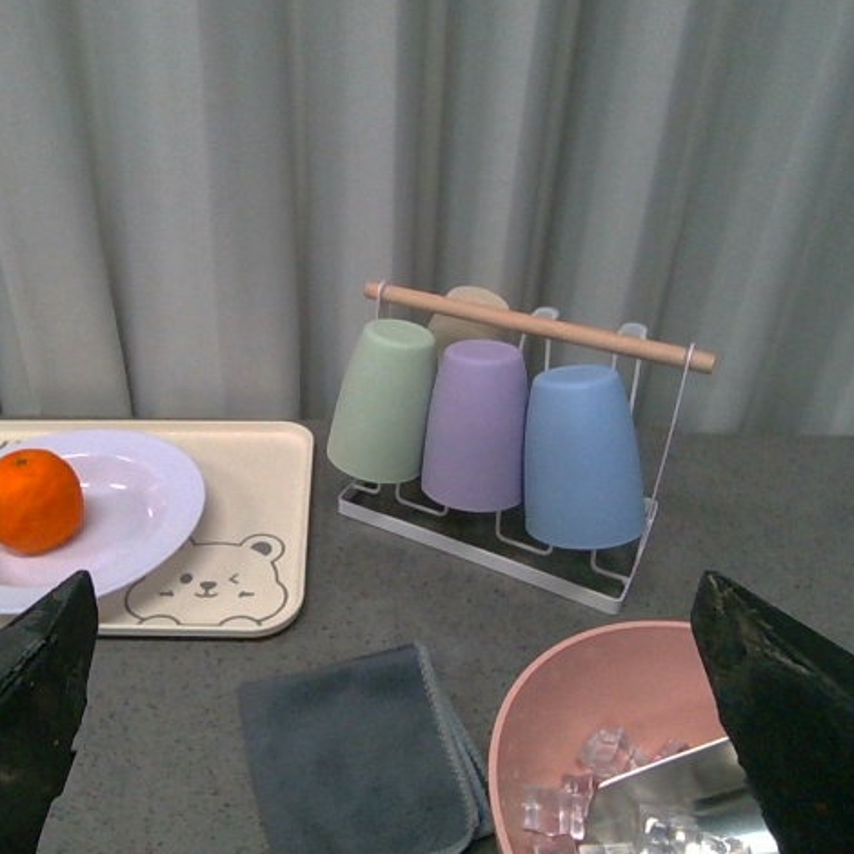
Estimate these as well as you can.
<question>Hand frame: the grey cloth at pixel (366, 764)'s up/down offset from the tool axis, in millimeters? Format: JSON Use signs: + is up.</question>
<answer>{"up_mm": -288}</answer>
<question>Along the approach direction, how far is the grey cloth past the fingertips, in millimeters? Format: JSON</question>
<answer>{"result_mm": 173}</answer>
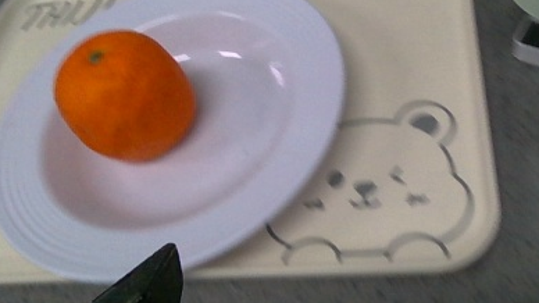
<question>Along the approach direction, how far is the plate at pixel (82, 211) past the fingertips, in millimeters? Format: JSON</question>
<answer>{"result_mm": 171}</answer>
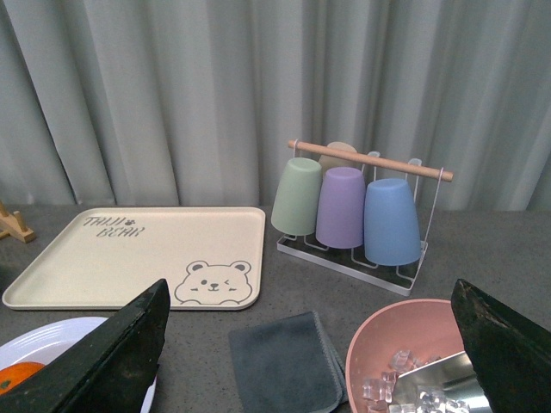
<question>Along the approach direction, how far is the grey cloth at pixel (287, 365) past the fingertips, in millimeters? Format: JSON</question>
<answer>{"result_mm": 178}</answer>
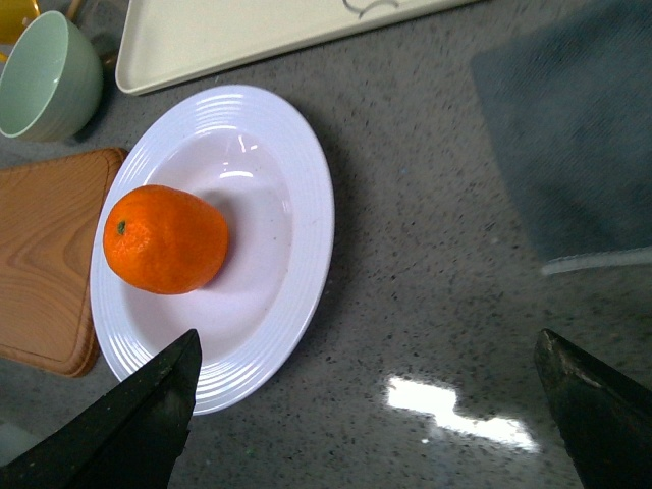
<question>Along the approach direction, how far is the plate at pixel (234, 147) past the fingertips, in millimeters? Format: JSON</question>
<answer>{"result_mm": 211}</answer>
